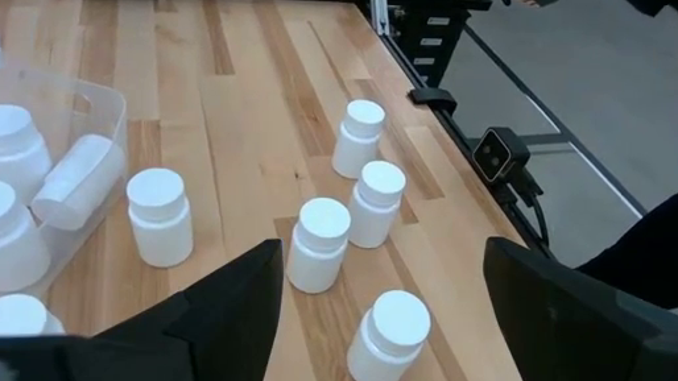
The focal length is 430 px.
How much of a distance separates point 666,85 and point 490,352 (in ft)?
11.262

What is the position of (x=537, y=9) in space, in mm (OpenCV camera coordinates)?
(1629, -1480, 3413)

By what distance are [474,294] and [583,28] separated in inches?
147.62

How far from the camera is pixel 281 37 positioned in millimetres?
606

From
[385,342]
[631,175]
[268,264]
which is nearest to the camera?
[268,264]

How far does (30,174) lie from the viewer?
1.031ft

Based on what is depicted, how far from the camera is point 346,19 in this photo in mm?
688

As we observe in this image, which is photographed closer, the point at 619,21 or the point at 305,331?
the point at 305,331

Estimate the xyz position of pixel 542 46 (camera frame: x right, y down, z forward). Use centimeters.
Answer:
(141.8, -99.9, 290.1)

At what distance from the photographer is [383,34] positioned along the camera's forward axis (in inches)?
26.42

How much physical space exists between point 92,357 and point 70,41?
0.584 metres

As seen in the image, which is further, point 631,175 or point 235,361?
point 631,175

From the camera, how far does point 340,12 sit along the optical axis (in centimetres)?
70.2

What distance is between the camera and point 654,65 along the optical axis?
306.7 cm

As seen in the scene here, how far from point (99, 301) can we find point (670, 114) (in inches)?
126.39

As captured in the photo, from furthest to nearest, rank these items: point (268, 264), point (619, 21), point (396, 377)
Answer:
1. point (619, 21)
2. point (396, 377)
3. point (268, 264)

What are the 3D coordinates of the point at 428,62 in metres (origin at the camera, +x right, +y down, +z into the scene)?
(0.185, -0.264, 0.873)

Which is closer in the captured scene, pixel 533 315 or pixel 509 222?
pixel 533 315

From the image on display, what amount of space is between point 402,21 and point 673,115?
2.635 meters

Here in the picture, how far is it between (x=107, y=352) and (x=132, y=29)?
60.6 centimetres

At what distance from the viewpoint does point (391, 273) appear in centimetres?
35.8

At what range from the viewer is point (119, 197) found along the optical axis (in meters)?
0.361

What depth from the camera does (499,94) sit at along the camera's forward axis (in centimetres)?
236.8
